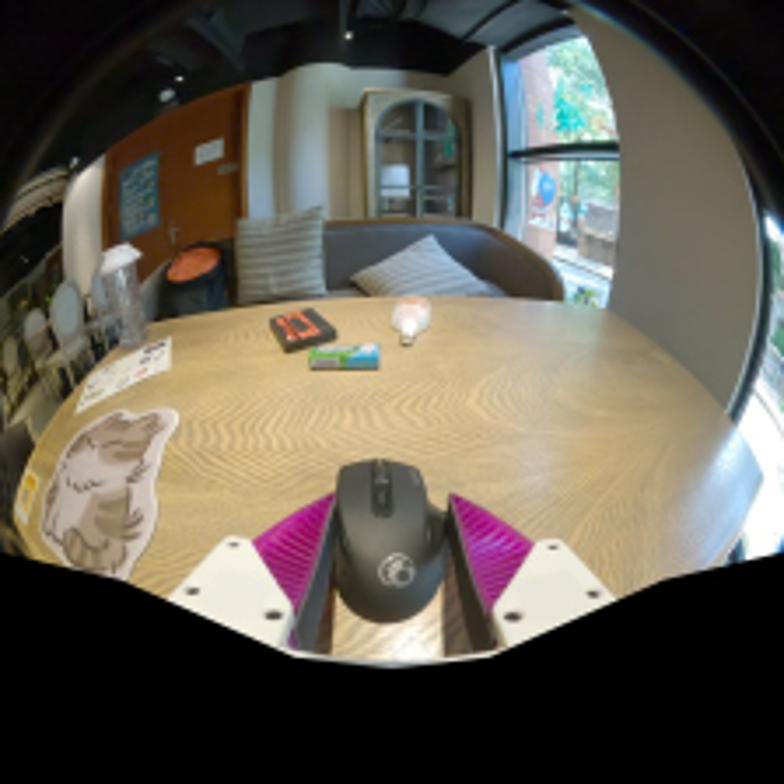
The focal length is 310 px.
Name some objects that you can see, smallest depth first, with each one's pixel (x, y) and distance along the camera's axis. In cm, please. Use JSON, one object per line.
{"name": "green and blue box", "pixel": [355, 355], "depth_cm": 35.9}
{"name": "black and orange box", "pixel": [299, 330], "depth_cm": 43.1}
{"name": "light bulb", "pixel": [411, 316], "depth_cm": 45.5}
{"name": "black trash bin", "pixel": [197, 281], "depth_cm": 105.3}
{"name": "striped cushion", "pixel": [274, 257], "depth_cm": 119.7}
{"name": "striped cushion", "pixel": [425, 267], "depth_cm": 122.4}
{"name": "brown leather sofa", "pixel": [351, 246], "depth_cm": 131.1}
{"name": "glass door cabinet", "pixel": [414, 141], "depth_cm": 176.3}

